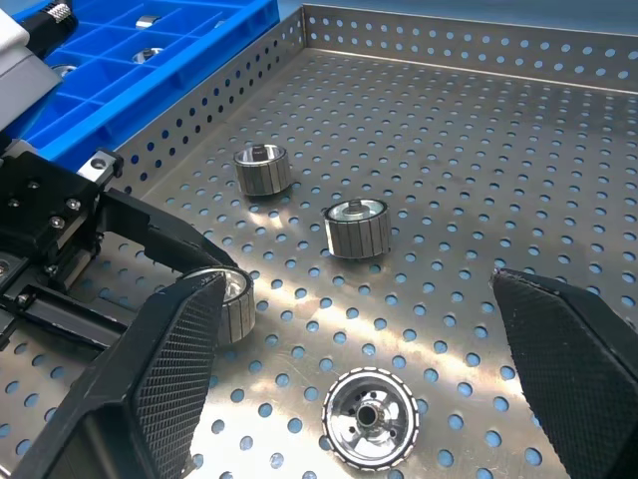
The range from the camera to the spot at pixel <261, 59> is 379mm.
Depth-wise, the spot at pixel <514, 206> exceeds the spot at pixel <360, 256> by 42mm.
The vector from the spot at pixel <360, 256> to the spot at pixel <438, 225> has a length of 67mm.
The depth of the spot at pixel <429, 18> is 367mm.
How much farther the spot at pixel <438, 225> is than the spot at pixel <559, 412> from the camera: 182mm.
